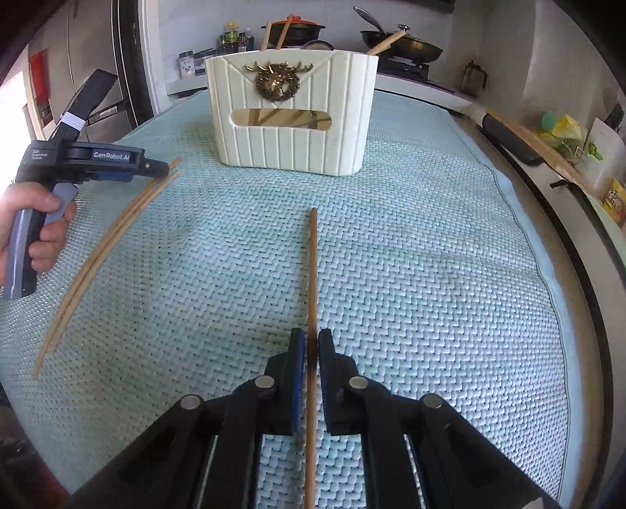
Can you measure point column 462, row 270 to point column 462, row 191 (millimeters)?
They're about 134 millimeters apart.
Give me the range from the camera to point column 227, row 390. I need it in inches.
I'd estimate 4.3 inches.
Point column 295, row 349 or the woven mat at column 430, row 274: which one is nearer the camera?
Closer: point column 295, row 349
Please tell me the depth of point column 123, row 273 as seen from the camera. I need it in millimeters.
Around 148 millimeters.
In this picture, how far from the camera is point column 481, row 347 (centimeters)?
Close to 12.4 centimeters.
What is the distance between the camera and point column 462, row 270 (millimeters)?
Close to 160 millimeters.
